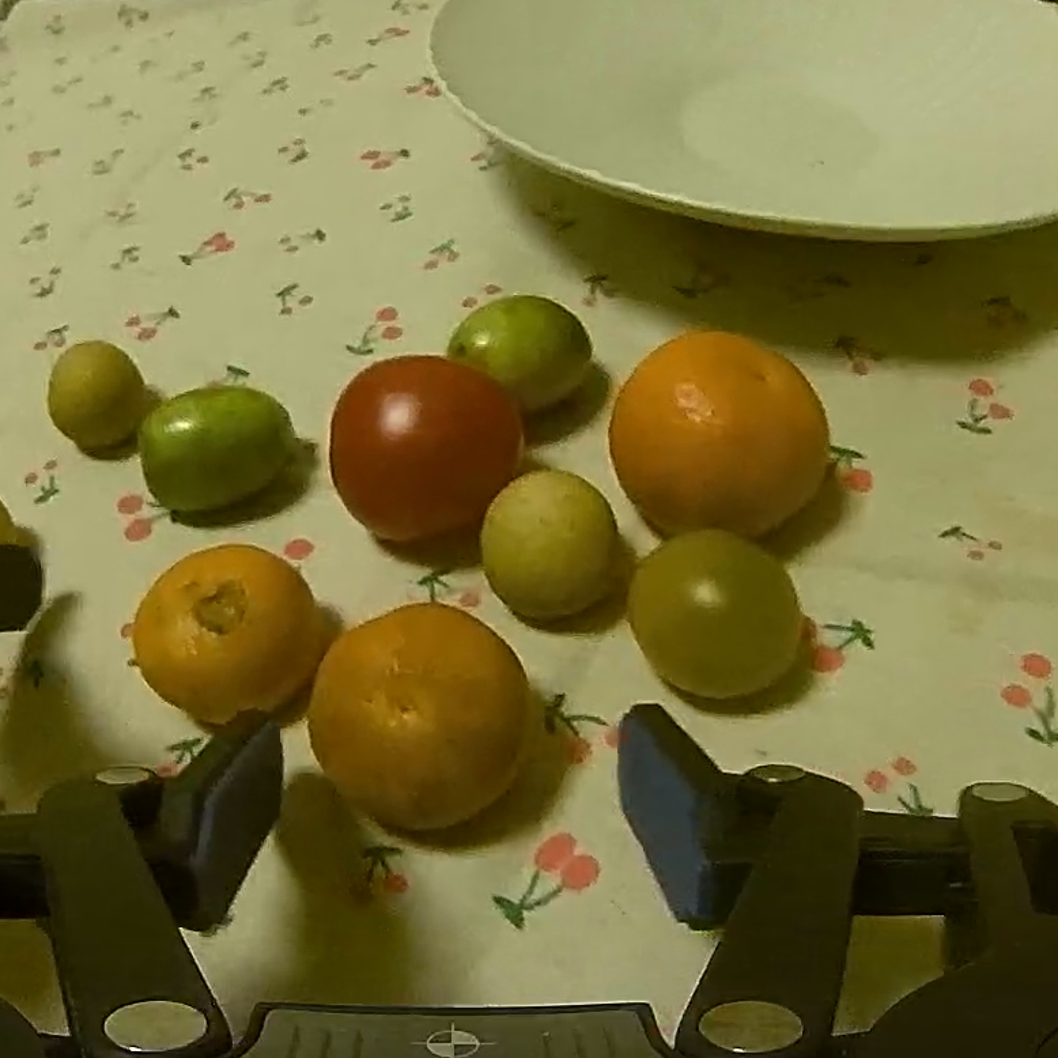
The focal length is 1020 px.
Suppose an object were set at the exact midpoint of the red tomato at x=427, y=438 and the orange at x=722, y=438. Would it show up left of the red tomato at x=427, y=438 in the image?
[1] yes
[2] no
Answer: 2
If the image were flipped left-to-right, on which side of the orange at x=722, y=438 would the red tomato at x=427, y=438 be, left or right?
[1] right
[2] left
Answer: 1
